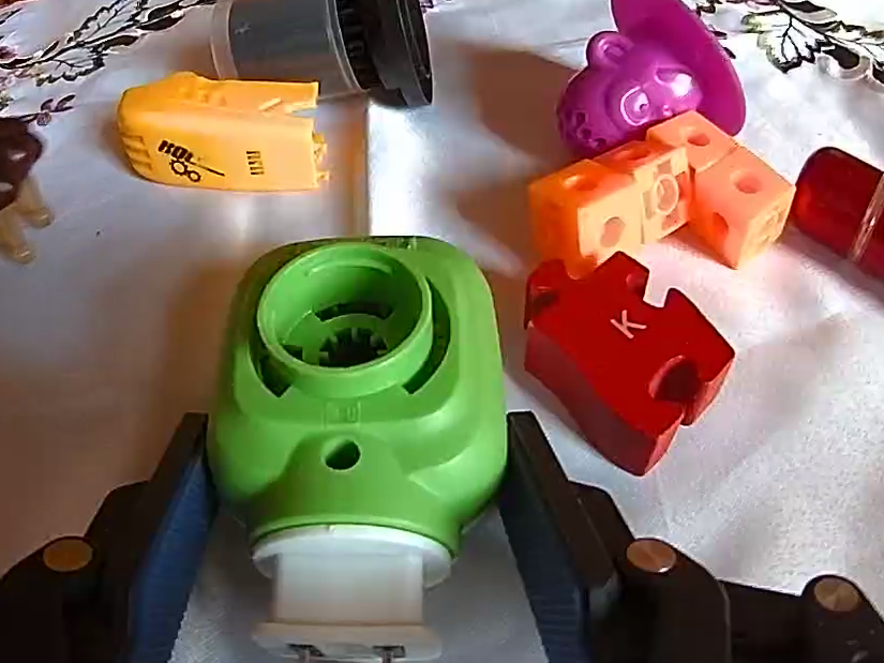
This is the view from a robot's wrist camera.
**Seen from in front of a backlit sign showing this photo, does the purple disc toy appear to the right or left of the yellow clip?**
Right.

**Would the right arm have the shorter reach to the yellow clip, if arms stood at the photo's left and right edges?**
No.

